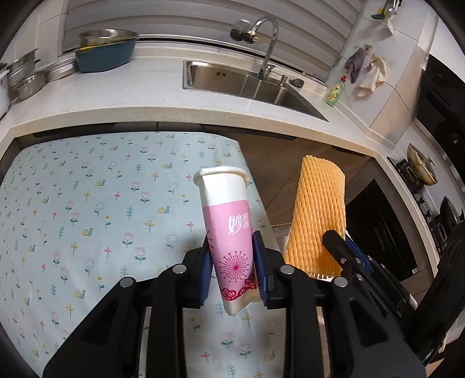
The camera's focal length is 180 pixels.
**What gripper opening do I need for the squashed pink-and-white paper cup? In centimeters, please.**
2.5

**Give the depth of the squashed pink-and-white paper cup relative to the camera. In centimeters, please.**
9.8

